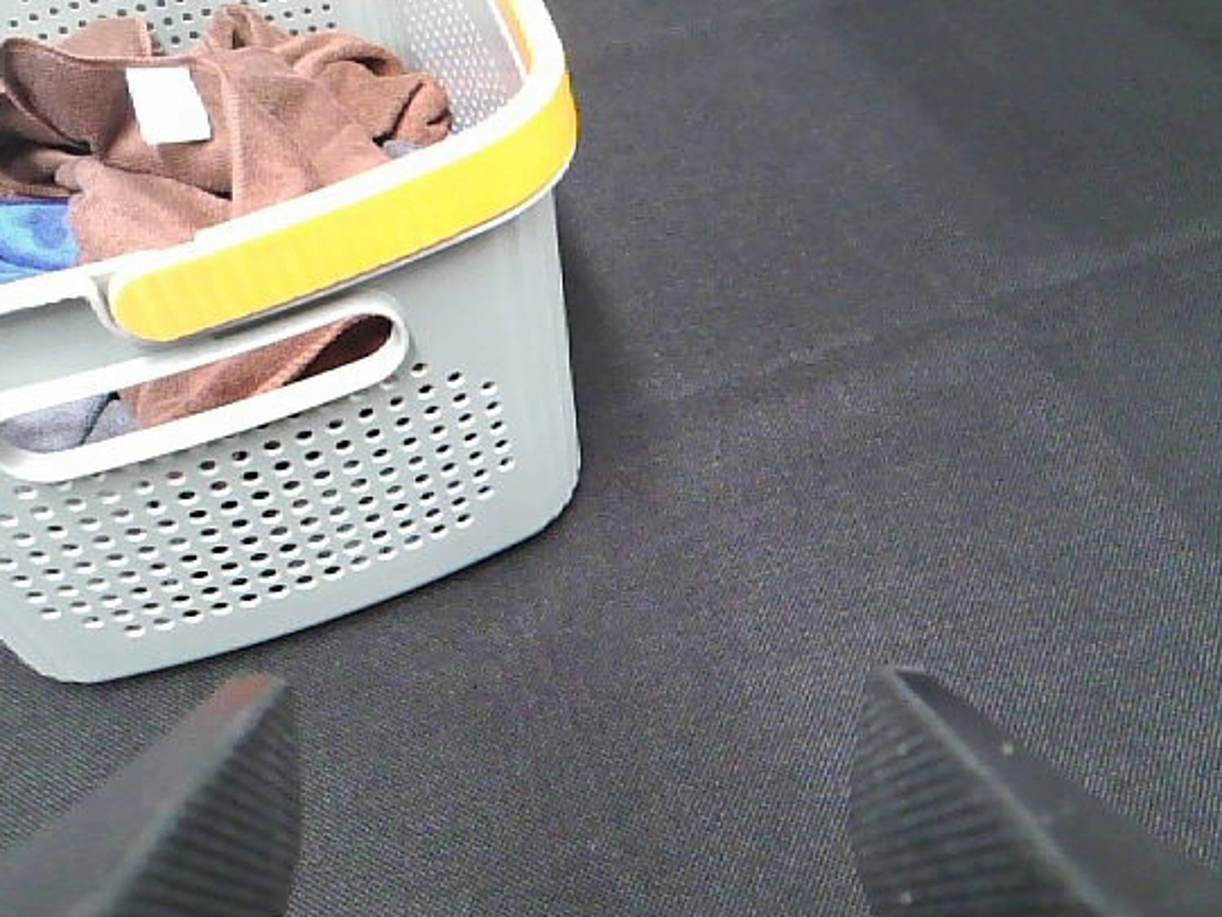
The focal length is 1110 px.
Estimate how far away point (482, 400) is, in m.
0.37
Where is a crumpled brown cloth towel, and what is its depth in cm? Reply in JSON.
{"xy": [240, 114], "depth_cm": 46.4}
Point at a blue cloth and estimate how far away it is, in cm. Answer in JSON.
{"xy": [1, 242], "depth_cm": 48.1}
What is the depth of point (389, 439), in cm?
36.4
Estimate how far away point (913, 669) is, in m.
0.40
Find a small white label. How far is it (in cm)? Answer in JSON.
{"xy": [172, 107], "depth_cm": 46.8}
